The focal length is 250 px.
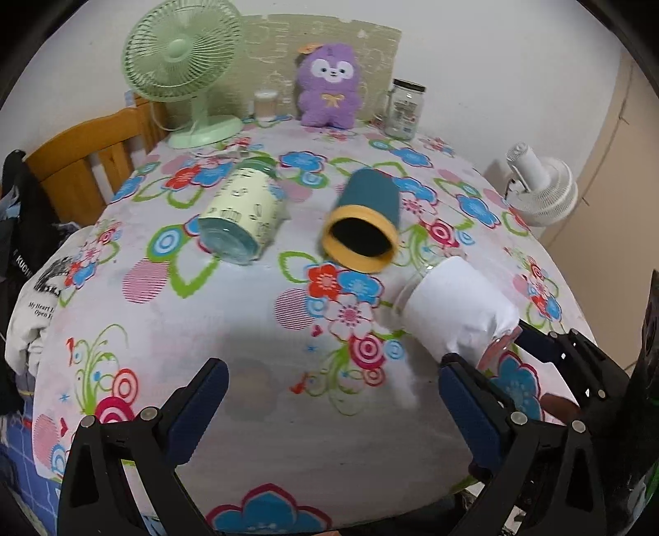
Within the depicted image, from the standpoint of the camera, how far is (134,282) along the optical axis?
196mm

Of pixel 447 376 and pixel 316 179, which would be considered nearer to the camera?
pixel 447 376

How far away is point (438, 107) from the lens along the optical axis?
540 mm

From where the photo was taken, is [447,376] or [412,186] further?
[412,186]

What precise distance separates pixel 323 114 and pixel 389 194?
369mm

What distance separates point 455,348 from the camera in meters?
0.137

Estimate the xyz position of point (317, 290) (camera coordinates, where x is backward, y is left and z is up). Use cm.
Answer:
(-21.5, 1.2, -0.3)

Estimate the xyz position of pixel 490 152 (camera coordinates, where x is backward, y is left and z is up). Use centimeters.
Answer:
(-66.7, -55.5, 47.1)

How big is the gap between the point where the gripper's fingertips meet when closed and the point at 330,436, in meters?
0.065

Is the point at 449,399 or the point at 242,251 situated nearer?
the point at 449,399

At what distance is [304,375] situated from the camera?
0.559 ft

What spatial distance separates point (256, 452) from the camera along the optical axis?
0.436 feet

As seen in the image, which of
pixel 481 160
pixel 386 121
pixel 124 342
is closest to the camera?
pixel 124 342

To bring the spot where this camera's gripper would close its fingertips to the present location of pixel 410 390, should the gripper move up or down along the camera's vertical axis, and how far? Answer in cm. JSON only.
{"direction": "down", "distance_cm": 4.1}

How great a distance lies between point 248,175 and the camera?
0.644ft

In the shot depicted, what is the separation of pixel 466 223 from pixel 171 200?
0.404 metres

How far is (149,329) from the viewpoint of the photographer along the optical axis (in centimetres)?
17.2

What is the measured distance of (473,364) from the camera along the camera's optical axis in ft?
0.418

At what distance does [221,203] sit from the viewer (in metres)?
0.181

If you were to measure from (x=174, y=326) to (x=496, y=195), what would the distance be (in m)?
0.549

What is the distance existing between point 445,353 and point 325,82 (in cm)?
53.7

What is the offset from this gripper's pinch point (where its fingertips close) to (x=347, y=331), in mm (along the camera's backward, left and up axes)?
(-65, -12, 0)

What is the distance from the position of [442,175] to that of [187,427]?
18.99 inches

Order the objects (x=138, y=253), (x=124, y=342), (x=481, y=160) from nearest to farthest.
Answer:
(x=124, y=342) < (x=138, y=253) < (x=481, y=160)

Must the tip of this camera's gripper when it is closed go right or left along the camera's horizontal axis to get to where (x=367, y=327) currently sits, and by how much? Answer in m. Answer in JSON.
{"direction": "right", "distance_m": 0.029}

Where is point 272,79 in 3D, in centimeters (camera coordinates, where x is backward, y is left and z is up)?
(-43.7, 14.2, 49.1)

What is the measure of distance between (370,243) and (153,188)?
33.3 centimetres
